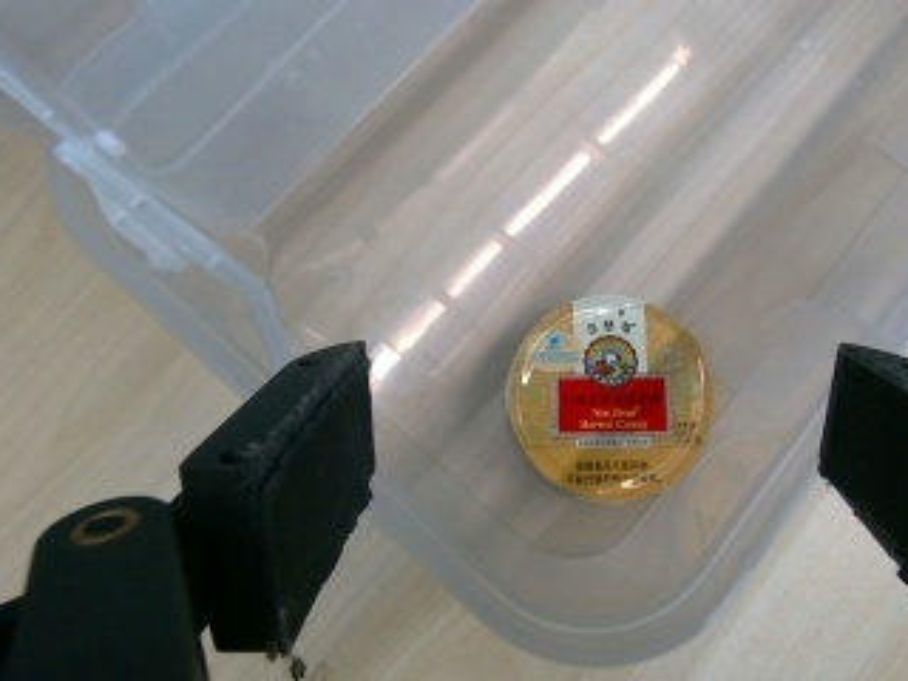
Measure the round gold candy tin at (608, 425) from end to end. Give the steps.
Real span: about 6.8 cm
Edges: (608, 296), (608, 500)
Apparent span = 500 - 296 = 204 px
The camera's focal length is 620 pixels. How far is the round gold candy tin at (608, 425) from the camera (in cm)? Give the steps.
Distance = focal length * real span / apparent span = 620 * 6.8 / 204 = 20.7 cm
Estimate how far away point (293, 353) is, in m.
0.23
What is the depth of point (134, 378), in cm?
23.2
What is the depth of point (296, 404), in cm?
7.7
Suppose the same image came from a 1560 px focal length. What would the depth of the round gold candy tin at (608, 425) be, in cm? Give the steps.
Distance = focal length * real span / apparent span = 1560 * 6.8 / 204 = 52.0 cm
